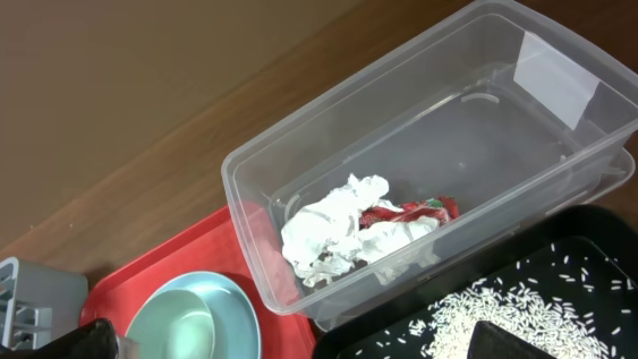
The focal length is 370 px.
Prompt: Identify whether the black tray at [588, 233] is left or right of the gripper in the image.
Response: Right, no doubt.

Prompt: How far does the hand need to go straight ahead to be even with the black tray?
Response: Roughly 198 mm.

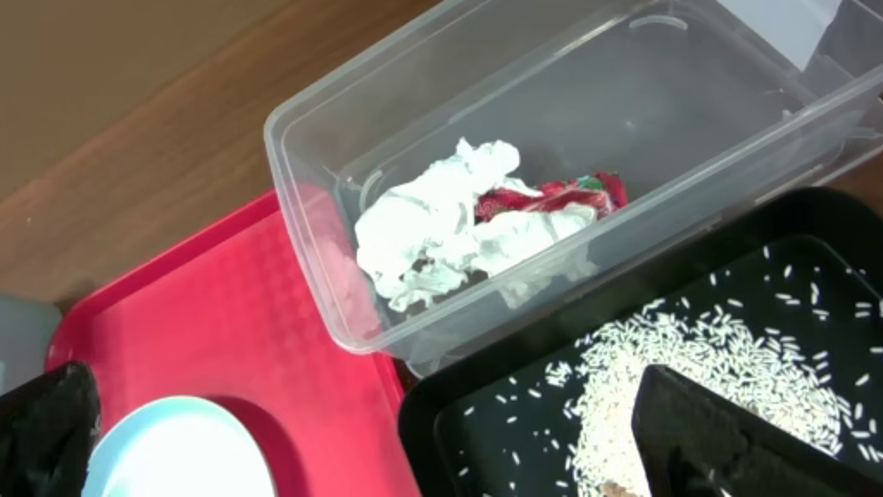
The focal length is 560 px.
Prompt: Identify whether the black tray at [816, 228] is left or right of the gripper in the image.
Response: Right, no doubt.

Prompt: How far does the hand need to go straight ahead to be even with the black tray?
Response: Roughly 200 mm.

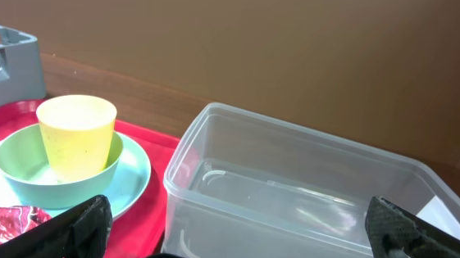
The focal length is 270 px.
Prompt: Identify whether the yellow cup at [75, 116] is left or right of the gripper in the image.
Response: Left, no doubt.

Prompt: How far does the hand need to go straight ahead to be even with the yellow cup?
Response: Roughly 179 mm.

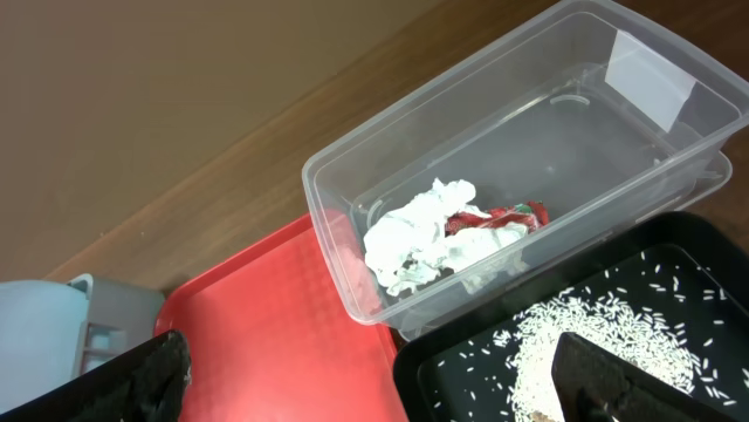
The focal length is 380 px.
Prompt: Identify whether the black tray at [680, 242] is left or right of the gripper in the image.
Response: Right, no doubt.

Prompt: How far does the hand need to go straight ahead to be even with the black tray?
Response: Roughly 198 mm.

